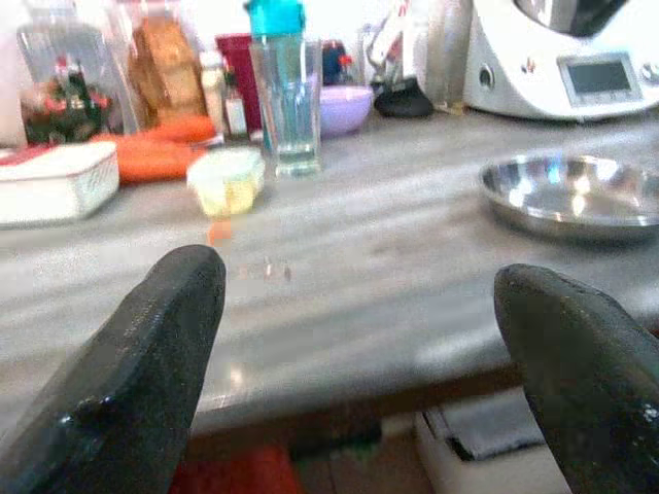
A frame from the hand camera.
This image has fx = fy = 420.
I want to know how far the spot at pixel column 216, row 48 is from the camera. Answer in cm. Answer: ~73.6 cm.
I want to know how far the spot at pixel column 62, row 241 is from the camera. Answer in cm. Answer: ~37.7 cm.
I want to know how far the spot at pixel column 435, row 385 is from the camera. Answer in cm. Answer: ~22.1 cm.
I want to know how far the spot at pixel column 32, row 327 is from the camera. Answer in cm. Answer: ~25.9 cm.
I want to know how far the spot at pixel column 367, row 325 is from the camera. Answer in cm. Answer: ~24.1 cm.
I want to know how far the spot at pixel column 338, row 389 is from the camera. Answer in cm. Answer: ~20.7 cm.
